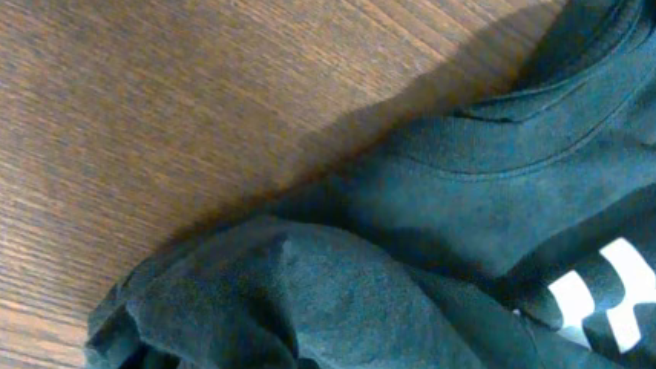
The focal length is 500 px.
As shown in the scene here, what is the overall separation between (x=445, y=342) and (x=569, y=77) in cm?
11.8

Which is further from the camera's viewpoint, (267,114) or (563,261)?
(563,261)

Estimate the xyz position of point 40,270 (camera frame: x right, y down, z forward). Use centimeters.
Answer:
(-9.7, 2.9, 16.0)

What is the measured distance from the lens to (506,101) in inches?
7.92

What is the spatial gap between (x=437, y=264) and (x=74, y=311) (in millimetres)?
141

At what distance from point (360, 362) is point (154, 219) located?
0.283 ft

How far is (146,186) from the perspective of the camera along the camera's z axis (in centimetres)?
16.8

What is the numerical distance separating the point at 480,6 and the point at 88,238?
0.562ft

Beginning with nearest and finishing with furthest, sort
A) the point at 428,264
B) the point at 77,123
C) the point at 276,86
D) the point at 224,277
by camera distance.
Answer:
the point at 224,277 < the point at 77,123 < the point at 276,86 < the point at 428,264

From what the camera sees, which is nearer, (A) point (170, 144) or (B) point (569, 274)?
(A) point (170, 144)

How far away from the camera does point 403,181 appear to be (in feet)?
0.643

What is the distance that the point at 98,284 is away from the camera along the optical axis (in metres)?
0.167

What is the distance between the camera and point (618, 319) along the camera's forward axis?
0.236 meters

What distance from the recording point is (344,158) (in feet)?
0.632

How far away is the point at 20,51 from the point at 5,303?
83mm

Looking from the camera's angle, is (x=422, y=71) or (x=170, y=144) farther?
(x=422, y=71)

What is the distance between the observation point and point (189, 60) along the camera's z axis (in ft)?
0.548

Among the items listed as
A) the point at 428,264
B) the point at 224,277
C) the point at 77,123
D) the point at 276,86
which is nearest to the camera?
the point at 224,277

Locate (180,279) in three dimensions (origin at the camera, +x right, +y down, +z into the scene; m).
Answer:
(-0.042, 0.027, 0.139)

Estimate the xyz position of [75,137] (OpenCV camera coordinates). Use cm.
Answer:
(-8.2, -1.6, 15.8)

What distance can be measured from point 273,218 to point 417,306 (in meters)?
0.059

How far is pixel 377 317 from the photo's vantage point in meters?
0.164

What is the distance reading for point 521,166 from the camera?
209 millimetres
